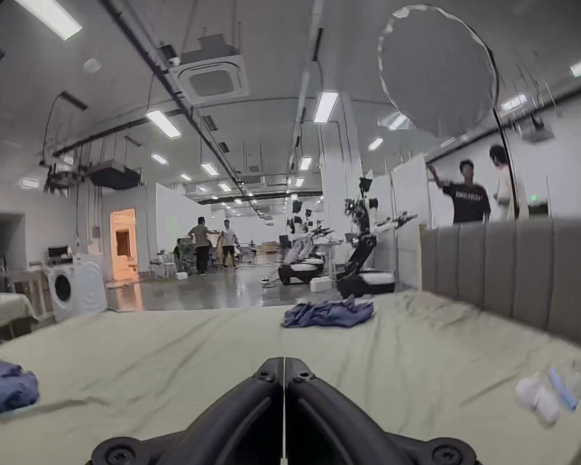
Prompt: depth from camera for point x=95, y=169
Answer in metres. Answer in JSON.
Response: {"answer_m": 5.11}

Prompt: which one closer to camera, point x=138, y=376 or point x=125, y=253? Answer in JSON.
Response: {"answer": "point x=138, y=376"}

Prompt: Determine whether point x=77, y=276 is positioned at a distance of less than 5 m from the camera. Answer in JSON.
Response: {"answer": true}

Prompt: Is point x=321, y=338 nearer the camera than point x=245, y=216 is? Answer in JSON.
Response: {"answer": true}

Prompt: If I'm looking through this camera, how far away is point x=361, y=238, in metres? Answer in JSON.
Response: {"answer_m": 2.81}

